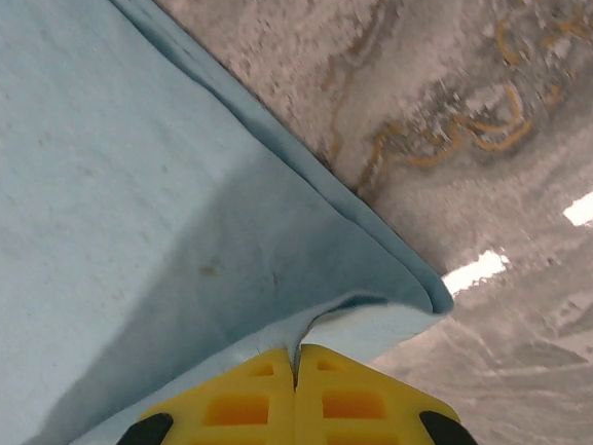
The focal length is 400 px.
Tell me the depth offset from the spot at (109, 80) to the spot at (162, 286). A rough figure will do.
about 38 mm
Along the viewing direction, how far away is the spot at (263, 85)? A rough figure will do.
about 138 mm
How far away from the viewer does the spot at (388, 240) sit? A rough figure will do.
about 151 mm
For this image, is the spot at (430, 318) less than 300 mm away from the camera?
yes
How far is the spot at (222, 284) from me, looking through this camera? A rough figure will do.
about 179 mm
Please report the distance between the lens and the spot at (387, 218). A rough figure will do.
about 149 mm
